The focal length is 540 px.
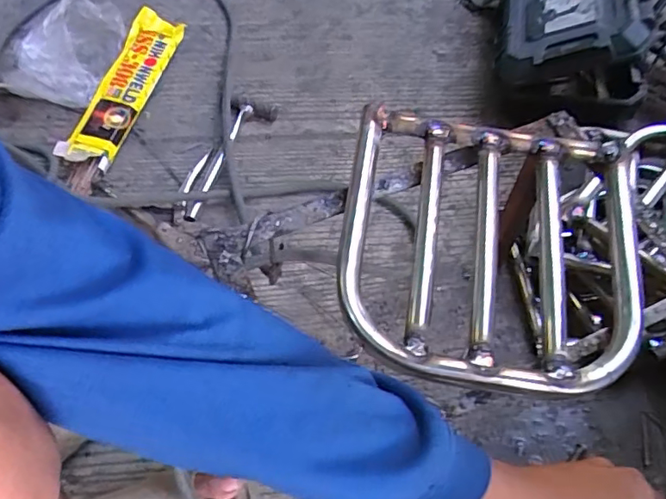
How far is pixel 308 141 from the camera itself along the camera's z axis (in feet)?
2.952

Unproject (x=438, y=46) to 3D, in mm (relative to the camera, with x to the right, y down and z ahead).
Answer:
(203, -390, 1034)

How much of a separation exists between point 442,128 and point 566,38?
0.474 metres

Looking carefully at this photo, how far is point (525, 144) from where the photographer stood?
1.622 ft

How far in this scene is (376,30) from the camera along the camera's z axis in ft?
3.434

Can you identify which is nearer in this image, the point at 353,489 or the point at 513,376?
the point at 353,489

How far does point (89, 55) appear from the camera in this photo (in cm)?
96.3

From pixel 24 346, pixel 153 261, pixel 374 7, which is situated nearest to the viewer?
pixel 24 346

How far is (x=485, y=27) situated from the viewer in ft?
3.452

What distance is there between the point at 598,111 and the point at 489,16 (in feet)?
1.086

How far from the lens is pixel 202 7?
106.6cm

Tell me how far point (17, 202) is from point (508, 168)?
791 mm

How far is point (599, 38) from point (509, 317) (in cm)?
43.3

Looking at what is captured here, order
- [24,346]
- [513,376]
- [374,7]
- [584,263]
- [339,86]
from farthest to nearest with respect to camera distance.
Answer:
1. [374,7]
2. [339,86]
3. [584,263]
4. [513,376]
5. [24,346]

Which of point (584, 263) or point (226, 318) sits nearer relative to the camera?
point (226, 318)

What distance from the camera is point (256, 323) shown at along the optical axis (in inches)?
10.54

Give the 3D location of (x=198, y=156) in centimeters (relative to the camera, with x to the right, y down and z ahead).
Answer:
(-21.4, -14.9, 85.8)

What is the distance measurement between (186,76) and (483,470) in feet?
2.805

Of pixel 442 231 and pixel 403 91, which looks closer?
pixel 442 231

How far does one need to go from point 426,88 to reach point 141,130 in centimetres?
50.3

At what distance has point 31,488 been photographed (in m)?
0.192

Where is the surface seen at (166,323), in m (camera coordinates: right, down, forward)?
(-0.075, 0.033, 0.243)

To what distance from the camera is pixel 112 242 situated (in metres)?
0.243
